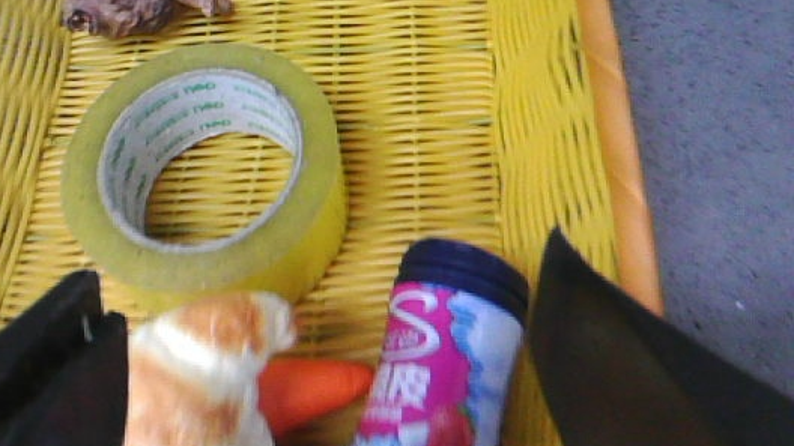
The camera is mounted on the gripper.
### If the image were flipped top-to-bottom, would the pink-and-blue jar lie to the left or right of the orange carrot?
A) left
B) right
B)

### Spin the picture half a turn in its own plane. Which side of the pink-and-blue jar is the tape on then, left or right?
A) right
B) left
A)

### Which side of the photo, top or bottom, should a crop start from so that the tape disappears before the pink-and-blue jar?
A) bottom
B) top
B)

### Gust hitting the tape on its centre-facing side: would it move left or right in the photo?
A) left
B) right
A)

